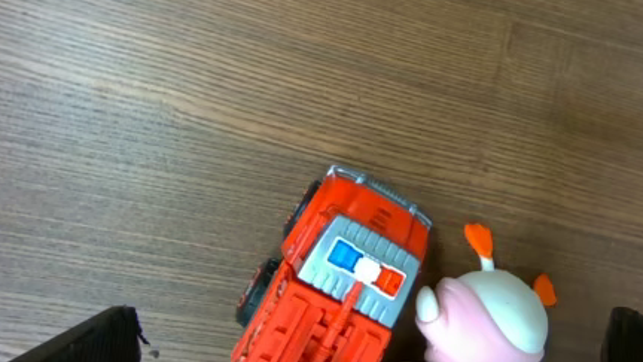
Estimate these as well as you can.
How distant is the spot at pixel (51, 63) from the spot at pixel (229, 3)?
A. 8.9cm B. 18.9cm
A.
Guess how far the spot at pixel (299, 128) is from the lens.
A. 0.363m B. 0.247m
B.
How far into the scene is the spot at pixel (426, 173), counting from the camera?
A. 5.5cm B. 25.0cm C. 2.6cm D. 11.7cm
B.
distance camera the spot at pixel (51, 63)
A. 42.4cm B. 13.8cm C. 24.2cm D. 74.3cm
C.
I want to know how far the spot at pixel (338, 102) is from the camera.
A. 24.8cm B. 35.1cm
A.
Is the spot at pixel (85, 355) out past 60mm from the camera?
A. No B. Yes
B.
